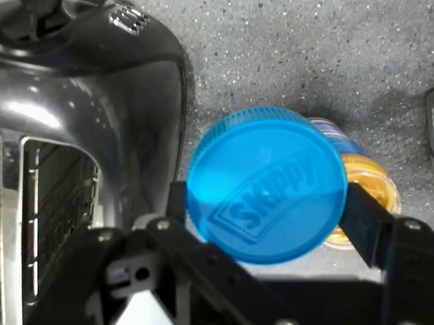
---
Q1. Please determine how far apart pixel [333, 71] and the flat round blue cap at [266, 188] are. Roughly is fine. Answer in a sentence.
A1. The straight-line distance between pixel [333, 71] and the flat round blue cap at [266, 188] is 0.22 metres.

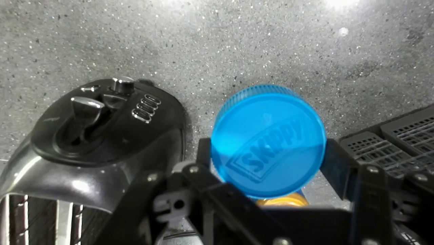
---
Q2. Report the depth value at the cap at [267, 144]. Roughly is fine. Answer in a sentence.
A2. The image puts the cap at [267, 144] at a depth of 0.15 metres.

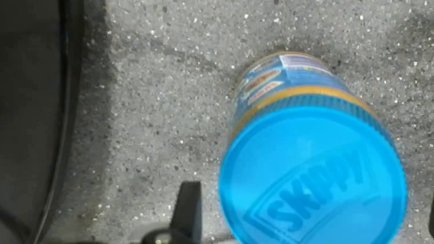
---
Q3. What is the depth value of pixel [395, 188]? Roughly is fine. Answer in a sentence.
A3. Pixel [395, 188] sits 0.15 metres from the camera.

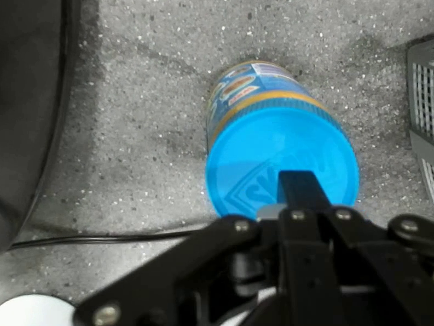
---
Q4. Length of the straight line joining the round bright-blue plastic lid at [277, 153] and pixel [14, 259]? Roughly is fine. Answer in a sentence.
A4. The real-world distance between the round bright-blue plastic lid at [277, 153] and pixel [14, 259] is approximately 0.28 metres.

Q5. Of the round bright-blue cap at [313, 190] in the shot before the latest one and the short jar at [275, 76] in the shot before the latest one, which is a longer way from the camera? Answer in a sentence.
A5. Measured from the camera, the farther of the round bright-blue cap at [313, 190] in the shot before the latest one and the short jar at [275, 76] in the shot before the latest one is the short jar.

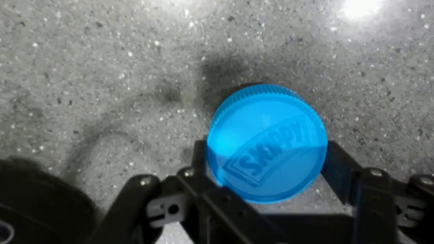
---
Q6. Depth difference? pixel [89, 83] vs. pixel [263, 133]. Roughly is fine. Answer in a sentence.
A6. The camera's distance to pixel [89, 83] is greater than its distance to pixel [263, 133] by 0.02 metres.

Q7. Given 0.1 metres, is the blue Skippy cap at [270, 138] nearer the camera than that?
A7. no

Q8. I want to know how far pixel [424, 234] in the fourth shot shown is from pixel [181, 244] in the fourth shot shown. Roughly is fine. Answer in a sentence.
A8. The distance of pixel [424, 234] in the fourth shot shown from pixel [181, 244] in the fourth shot shown is about 0.07 metres.

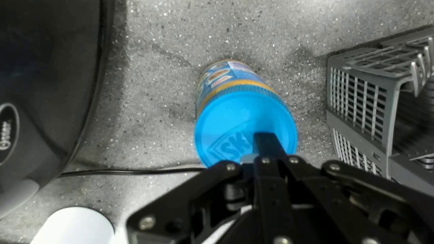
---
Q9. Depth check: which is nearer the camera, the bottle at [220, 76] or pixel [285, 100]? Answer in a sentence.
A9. Checking the bottle at [220, 76] against pixel [285, 100], the one with less depth is the bottle at [220, 76].

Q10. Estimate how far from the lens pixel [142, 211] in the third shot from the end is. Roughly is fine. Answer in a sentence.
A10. The camera depth at pixel [142, 211] in the third shot from the end is 0.34 metres.

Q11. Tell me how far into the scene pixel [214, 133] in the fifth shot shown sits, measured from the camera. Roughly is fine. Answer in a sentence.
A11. The distance between the lens and pixel [214, 133] in the fifth shot shown is 0.15 metres.

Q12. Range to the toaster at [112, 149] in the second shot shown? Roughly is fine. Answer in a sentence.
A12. By my estimate, the toaster at [112, 149] in the second shot shown is 0.21 metres from the camera.

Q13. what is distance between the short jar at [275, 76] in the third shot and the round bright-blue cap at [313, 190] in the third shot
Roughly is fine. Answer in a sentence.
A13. As the crow flies, the short jar at [275, 76] in the third shot to the round bright-blue cap at [313, 190] in the third shot is 0.07 metres.

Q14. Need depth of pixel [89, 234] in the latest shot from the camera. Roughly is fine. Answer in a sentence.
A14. Looking through the camera, pixel [89, 234] in the latest shot is about 0.31 metres away.

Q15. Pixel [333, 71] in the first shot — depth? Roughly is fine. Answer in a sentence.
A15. The camera depth at pixel [333, 71] in the first shot is 0.34 metres.

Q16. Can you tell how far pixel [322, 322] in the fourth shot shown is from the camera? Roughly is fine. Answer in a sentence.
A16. From where the picture was taken, pixel [322, 322] in the fourth shot shown is about 0.08 metres away.

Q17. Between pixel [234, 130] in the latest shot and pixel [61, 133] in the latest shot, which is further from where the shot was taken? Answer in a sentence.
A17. Of pixel [61, 133] in the latest shot and pixel [234, 130] in the latest shot, the more distant from the viewpoint is pixel [61, 133] in the latest shot.

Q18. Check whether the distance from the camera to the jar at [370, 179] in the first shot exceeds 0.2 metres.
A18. yes

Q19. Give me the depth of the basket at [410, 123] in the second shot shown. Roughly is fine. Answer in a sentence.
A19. In camera coordinates, the basket at [410, 123] in the second shot shown has a depth of 0.35 metres.

